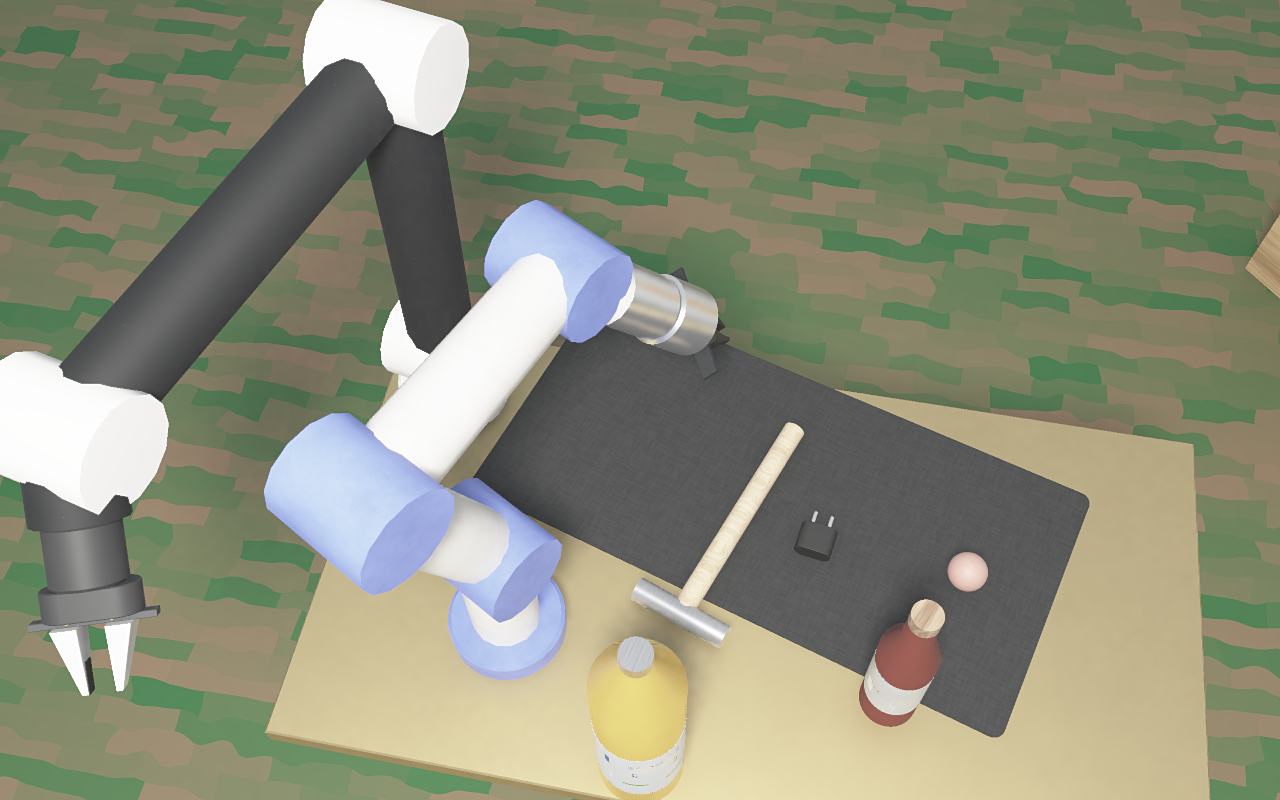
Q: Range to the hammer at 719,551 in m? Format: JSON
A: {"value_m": 1.36}
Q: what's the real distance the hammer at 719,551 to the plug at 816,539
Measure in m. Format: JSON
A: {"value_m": 0.11}
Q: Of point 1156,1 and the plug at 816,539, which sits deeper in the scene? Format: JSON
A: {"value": "point 1156,1"}
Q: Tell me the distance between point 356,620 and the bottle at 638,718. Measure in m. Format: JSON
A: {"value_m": 0.44}
